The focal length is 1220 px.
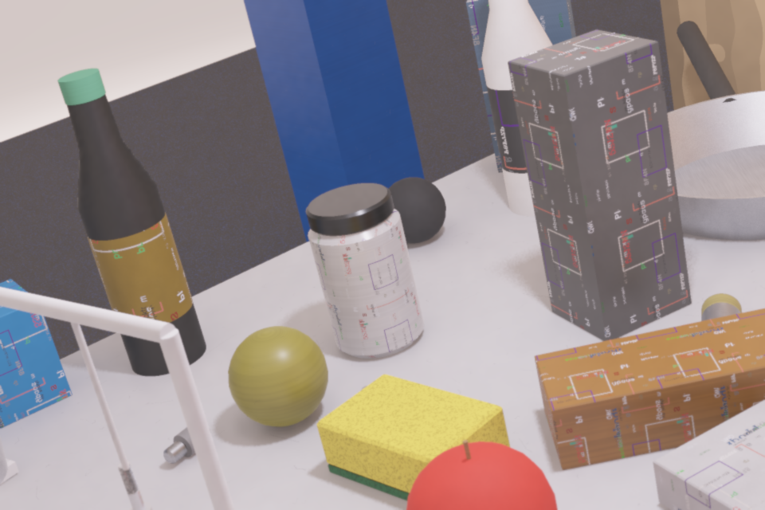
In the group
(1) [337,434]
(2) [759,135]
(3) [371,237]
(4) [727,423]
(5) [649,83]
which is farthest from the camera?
(2) [759,135]

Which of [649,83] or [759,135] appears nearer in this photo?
[649,83]

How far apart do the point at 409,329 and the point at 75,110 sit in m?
0.283

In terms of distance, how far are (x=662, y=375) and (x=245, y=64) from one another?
503.9 centimetres

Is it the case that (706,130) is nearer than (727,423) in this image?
No

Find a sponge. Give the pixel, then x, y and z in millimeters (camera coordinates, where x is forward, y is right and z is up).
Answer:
(402, 432), at (709, 12, -103)

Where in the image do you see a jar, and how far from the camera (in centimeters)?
(365, 270), 84.5 centimeters

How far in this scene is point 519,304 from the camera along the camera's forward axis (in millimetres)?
909

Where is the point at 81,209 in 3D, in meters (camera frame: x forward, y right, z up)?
(0.886, -0.218, 0.033)

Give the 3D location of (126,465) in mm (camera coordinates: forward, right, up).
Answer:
(555, -117, -96)

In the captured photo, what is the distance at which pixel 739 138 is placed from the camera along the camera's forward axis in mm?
1084

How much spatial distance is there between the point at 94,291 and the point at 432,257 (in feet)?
8.454

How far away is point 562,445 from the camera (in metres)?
0.697

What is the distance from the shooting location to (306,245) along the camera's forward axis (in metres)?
1.106

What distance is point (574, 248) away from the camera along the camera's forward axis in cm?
82.0

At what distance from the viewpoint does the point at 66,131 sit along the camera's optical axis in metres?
5.167

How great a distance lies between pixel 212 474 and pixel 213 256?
3016 mm

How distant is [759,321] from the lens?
0.727 metres

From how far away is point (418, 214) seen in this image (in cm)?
102.1
